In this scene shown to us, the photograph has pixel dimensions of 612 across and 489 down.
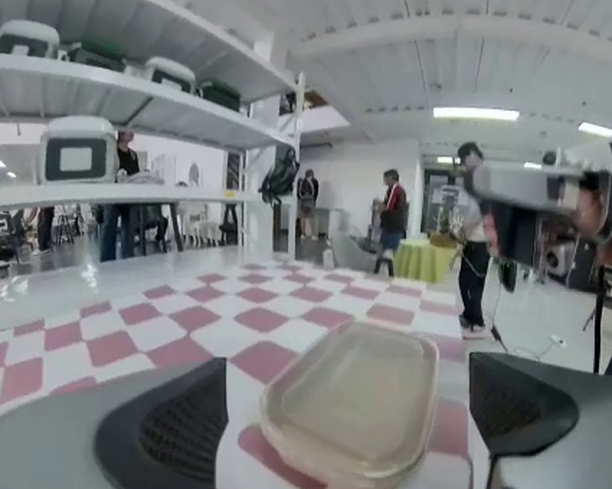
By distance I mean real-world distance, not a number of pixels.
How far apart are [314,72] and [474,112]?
231.1 cm

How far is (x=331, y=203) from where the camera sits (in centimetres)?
578.8

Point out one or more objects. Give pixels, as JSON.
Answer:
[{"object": "container", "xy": [353, 397]}]

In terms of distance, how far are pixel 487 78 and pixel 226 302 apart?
3.782 metres

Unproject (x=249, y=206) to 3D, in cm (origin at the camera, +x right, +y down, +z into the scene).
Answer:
(-52.2, -35.1, 202.6)

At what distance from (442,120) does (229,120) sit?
4.249 metres

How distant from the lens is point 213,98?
3.796 feet

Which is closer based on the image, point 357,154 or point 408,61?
point 408,61

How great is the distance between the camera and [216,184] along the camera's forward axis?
414.0 centimetres

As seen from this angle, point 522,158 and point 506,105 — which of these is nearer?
point 506,105

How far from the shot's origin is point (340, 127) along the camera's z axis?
4.558 meters

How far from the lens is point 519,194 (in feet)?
0.404

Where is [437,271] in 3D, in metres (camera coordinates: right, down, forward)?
(1.369, 0.278, 2.002)

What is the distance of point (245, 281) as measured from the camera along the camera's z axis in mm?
562

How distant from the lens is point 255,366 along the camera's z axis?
0.800 ft

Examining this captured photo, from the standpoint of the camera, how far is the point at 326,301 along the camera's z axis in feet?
1.456

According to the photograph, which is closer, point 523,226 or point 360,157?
point 523,226

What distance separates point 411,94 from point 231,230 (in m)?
3.438
